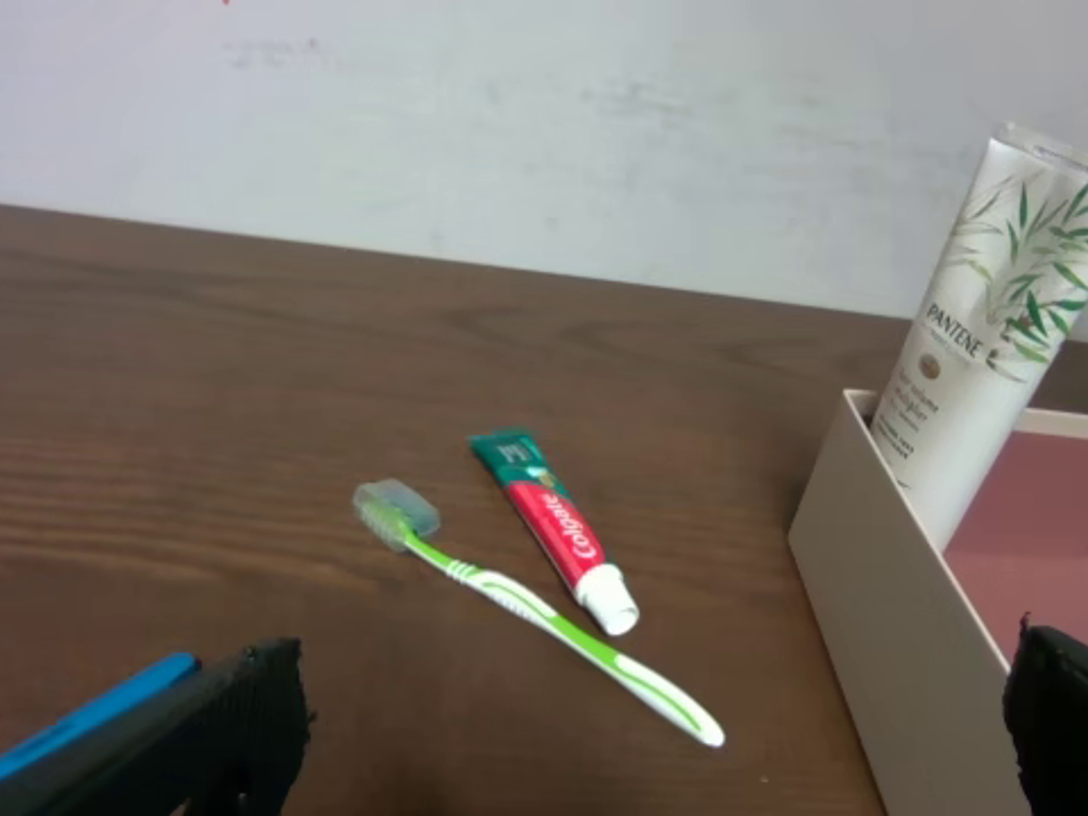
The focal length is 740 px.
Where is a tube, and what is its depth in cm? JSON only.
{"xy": [1052, 207], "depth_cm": 23.6}
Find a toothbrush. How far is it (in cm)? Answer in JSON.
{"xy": [397, 513], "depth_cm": 32.4}
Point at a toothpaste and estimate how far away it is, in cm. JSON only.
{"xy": [508, 452], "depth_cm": 37.5}
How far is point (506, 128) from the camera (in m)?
0.538
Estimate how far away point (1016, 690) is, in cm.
9.4
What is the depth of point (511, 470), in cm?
36.3
